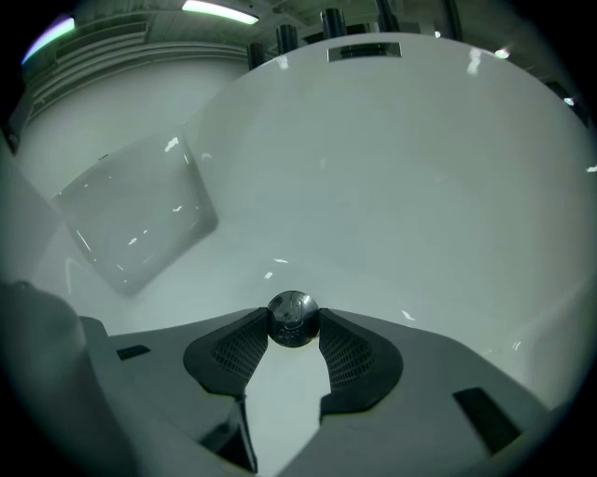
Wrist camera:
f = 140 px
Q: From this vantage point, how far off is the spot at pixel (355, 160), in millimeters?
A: 192 mm.
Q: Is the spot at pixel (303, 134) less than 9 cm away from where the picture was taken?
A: No.
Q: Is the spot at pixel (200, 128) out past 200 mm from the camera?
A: Yes.
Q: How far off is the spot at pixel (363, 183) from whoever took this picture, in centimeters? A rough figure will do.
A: 20 cm.
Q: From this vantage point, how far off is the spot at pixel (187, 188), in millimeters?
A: 462 mm.
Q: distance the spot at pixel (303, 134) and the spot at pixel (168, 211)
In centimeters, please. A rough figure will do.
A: 53 cm.
